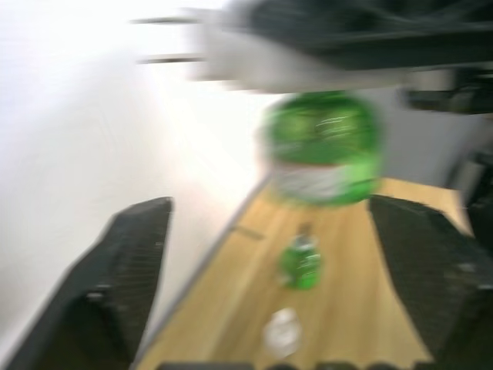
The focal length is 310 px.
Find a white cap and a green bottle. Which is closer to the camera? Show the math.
White cap: at (281, 332), depth ≈ 26.5 cm
Green bottle: at (323, 147), depth ≈ 10.1 cm
Compare the depths: 10.1 < 26.5
Closer to the camera: green bottle
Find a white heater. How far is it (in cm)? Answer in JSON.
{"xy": [308, 65], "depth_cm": 7.6}
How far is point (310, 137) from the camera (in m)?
0.10
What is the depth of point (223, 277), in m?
0.33
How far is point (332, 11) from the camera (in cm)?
6.8
